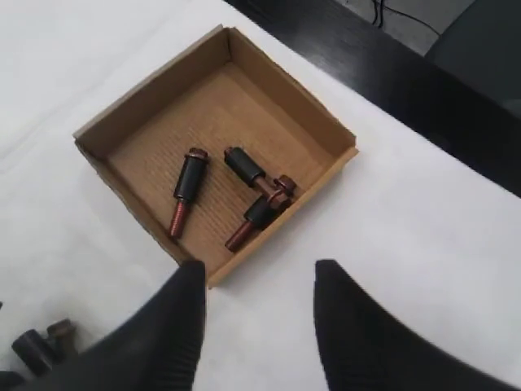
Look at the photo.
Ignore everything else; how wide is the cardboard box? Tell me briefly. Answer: The breadth of the cardboard box is about 16.1 centimetres.
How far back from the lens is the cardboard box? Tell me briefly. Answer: The camera is separated from the cardboard box by 35.1 centimetres.
